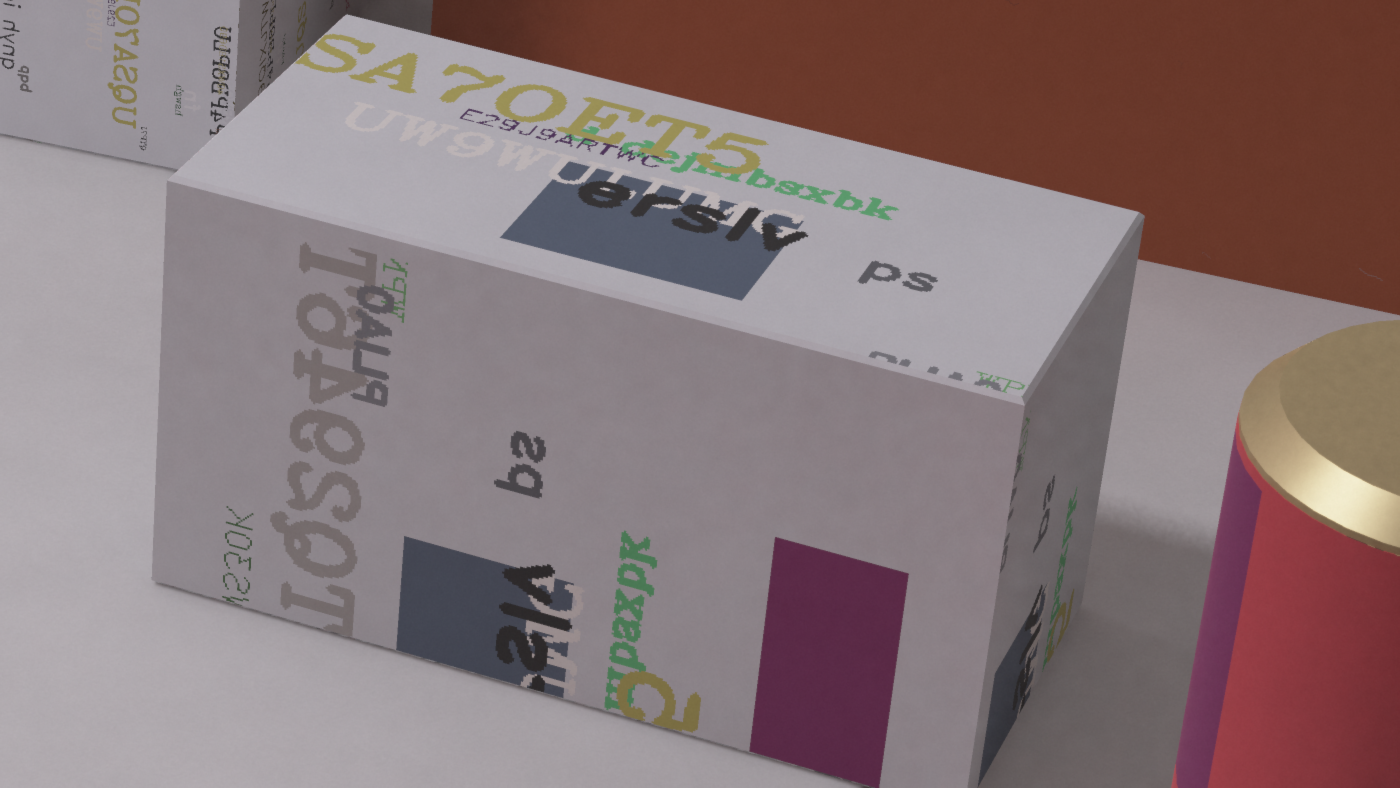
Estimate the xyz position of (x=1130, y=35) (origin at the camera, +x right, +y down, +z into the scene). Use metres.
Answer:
(0.078, -0.065, 0.817)

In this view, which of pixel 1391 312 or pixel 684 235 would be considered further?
pixel 1391 312

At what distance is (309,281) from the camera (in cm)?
67.6

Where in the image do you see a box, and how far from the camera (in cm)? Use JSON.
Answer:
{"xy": [638, 401], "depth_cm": 66.5}

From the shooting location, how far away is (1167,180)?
828 millimetres

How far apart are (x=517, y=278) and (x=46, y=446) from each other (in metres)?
0.118

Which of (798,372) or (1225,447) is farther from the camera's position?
(1225,447)

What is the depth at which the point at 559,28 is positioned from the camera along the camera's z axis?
84.8cm

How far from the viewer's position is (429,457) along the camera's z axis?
2.241ft

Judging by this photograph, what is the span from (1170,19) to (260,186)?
0.677 feet

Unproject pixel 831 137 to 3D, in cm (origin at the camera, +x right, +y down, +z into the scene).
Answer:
(2.1, -4.0, 70.8)

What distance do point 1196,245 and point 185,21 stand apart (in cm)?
18.9

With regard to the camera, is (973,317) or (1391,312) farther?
(1391,312)

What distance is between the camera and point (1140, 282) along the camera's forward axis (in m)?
0.830

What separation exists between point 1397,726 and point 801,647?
0.170m

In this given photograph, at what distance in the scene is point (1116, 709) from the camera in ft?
2.323

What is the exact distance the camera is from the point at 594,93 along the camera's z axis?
2.339 ft

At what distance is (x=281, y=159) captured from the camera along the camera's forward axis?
68.4 centimetres
